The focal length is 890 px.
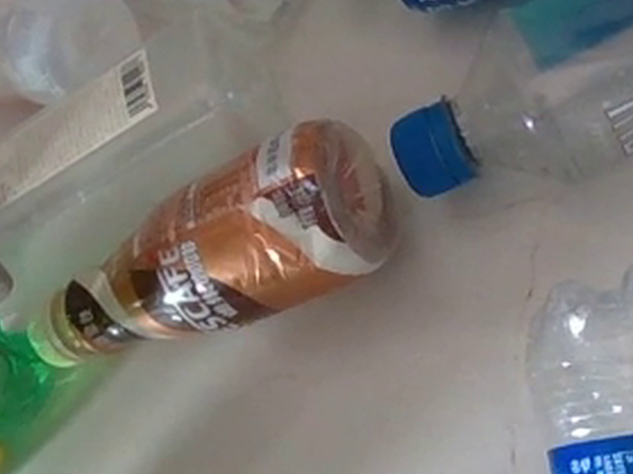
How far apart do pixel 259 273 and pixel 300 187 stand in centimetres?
3.4

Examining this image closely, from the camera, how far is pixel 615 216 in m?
0.305

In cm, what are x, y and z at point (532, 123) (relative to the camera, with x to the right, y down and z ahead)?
(6.8, -3.6, 28.3)

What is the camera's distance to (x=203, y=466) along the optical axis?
35.3 cm

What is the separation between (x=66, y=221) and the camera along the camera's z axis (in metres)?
0.367

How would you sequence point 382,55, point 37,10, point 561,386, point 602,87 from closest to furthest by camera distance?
point 561,386 < point 602,87 < point 382,55 < point 37,10

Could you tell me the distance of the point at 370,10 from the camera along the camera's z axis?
0.378 metres

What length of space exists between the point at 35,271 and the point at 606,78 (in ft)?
0.804

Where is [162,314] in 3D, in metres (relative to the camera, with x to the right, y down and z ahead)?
(-0.057, 0.029, 0.332)

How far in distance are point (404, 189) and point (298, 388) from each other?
88 mm

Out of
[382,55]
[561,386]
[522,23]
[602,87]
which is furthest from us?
[382,55]

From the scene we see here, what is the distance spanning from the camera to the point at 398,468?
0.315 m

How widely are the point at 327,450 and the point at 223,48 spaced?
0.528ft

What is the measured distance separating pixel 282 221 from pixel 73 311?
0.368 ft

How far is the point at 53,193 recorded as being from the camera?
35.9cm

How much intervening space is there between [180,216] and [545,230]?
0.130m

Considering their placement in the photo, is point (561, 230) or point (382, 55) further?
point (382, 55)

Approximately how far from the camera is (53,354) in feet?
1.228

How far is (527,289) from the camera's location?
0.313 metres

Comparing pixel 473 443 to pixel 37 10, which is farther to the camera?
pixel 37 10

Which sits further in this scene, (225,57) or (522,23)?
(225,57)

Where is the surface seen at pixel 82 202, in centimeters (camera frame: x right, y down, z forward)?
(-9.4, -1.3, 36.2)

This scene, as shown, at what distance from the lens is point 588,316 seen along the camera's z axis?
0.244m
